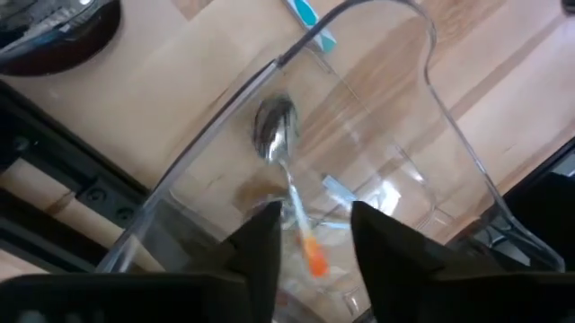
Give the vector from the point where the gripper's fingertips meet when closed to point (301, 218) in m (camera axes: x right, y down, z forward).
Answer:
(-0.001, 0.027, 0.140)

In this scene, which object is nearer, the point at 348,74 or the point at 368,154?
the point at 348,74

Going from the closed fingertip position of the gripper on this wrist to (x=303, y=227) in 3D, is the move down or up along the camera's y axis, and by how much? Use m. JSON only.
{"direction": "down", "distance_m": 0.036}

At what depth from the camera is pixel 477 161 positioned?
28.8cm

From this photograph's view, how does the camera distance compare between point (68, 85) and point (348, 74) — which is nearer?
point (68, 85)

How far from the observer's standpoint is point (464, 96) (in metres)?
0.253

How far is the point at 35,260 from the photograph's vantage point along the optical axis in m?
0.180

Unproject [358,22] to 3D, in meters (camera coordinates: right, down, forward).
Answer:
(0.048, -0.099, 0.201)

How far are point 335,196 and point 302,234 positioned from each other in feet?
0.148

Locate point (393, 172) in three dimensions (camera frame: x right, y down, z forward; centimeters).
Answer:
(9.3, 0.7, 26.3)

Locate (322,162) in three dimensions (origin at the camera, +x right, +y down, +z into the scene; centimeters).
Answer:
(2.6, -0.1, 23.6)

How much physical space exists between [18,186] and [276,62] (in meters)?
0.180

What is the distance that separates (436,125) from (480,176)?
9.3cm

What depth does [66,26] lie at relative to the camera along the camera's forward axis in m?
0.140

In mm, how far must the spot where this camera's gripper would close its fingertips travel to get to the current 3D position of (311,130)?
120

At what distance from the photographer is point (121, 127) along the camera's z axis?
7.28 inches

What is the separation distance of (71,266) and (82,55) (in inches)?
5.23

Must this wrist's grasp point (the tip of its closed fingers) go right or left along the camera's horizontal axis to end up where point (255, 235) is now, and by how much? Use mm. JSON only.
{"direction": "left", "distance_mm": 19}

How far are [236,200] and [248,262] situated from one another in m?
0.167

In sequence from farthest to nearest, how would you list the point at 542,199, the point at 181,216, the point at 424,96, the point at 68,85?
the point at 542,199, the point at 424,96, the point at 181,216, the point at 68,85

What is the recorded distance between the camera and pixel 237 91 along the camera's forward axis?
0.644ft

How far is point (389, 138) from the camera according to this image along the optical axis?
9.75 inches

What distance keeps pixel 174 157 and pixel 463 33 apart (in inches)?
9.44

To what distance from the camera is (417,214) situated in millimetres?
293

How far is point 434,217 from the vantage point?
0.304 m

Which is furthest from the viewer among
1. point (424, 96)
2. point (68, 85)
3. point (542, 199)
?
point (542, 199)
